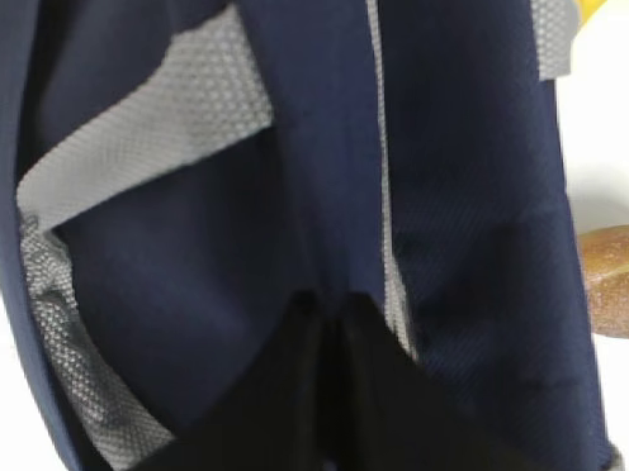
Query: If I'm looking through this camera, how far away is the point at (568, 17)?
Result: Looks like 12.0 cm.
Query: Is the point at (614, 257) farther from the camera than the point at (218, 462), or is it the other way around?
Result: The point at (614, 257) is farther.
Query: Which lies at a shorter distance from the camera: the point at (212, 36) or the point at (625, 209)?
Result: The point at (212, 36), by the look of it.
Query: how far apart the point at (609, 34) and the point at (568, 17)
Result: About 31.4 cm, straight-line.
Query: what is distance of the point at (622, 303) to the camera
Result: Depth: 37.7 cm.
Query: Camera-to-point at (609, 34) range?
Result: It's about 38.9 cm away.
